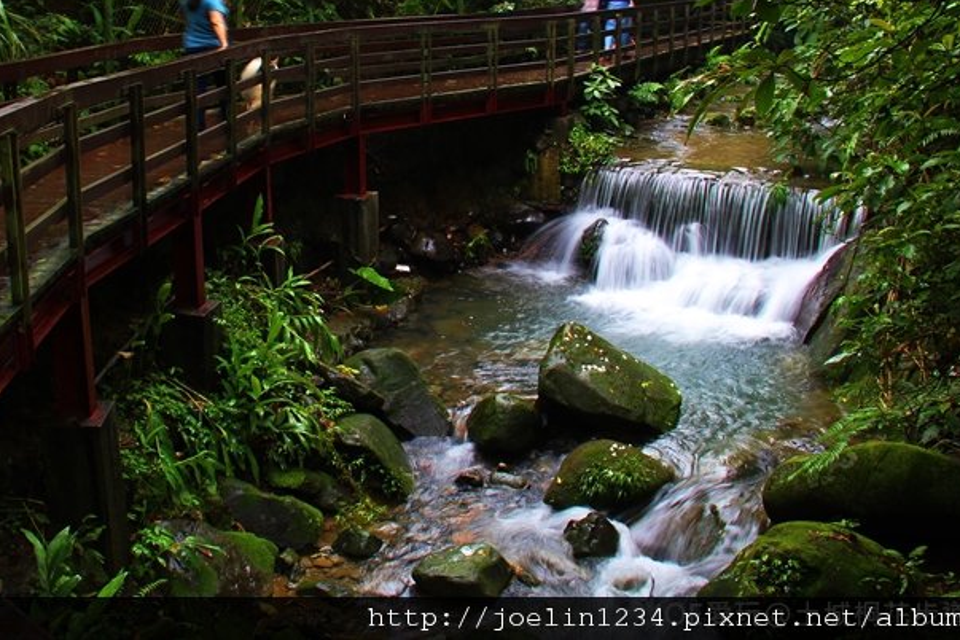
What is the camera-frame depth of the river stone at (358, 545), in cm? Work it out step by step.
Edges: (333, 543), (383, 543)
True size across the view ≈ 35.0 cm
Apparent size = 383 − 333 = 50 px
Focal length ≈ 970 px
Depth = focal length × true size / apparent size = 970 × 35.0 / 50 = 679.0 cm
